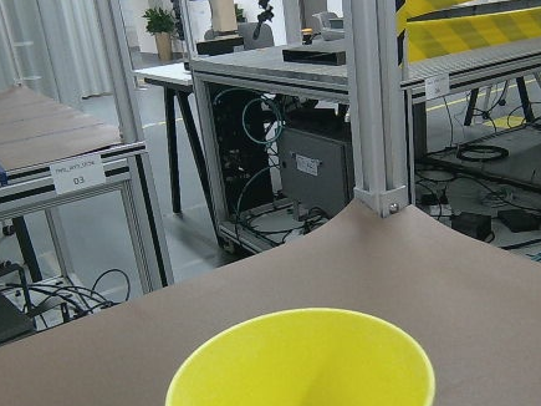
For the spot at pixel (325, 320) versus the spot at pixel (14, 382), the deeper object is the spot at pixel (14, 382).
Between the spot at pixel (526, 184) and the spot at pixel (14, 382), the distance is 2451 millimetres.
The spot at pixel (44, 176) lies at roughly 940 millimetres from the camera.
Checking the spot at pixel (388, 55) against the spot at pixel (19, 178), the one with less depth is the spot at pixel (388, 55).
